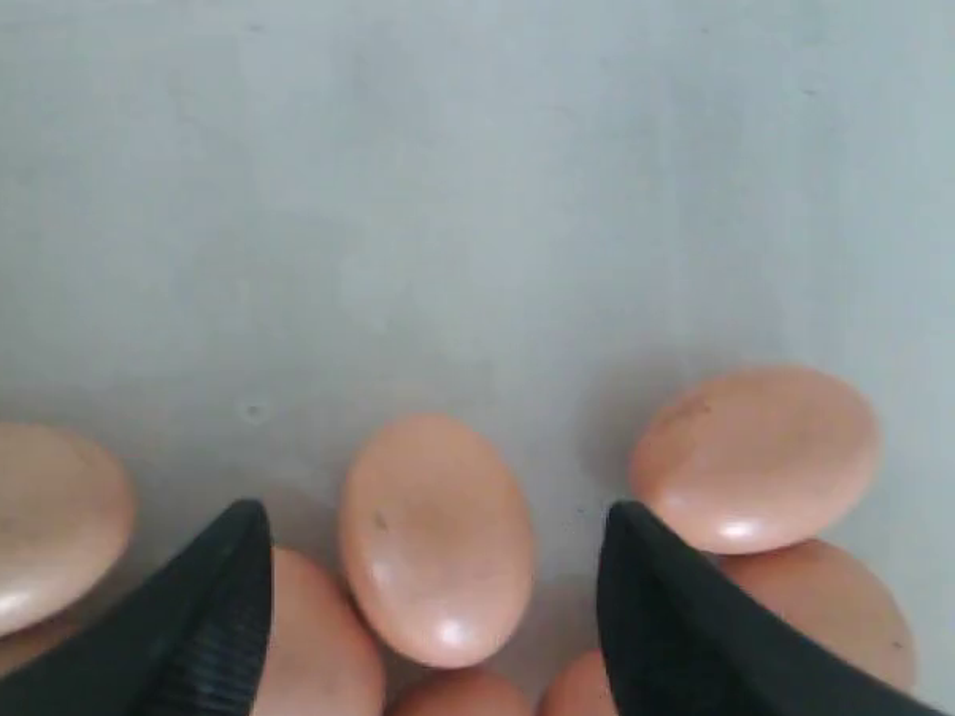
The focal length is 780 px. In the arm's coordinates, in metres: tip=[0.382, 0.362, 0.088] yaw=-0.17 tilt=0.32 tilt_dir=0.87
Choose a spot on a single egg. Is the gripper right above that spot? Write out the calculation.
Single egg: at (440, 556)
Where the gripper would land: (403, 484)
Offset right in the picture ≈ 0.007 m
Offset up in the picture ≈ -0.014 m
Picture right, in the arm's axes = (cos(yaw), sin(yaw)) = (cos(-0.17), sin(-0.17)) = (0.986, -0.169)
Picture up, in the arm's axes = (-sin(yaw), cos(yaw)) = (0.169, 0.986)
Move = offset right × picture right + offset up × picture up = 0.007 × (0.986, -0.169) + (-0.014) × (0.169, 0.986) = (0.005, -0.015) m
New position = tip + move = (0.382, 0.362) + (0.005, -0.015) = (0.387, 0.347) m
Length of the move = √(0.005² + (-0.015)²) = 0.016 m
Lined up (within 0.02 m)? 0.016 < 0.02, so yes
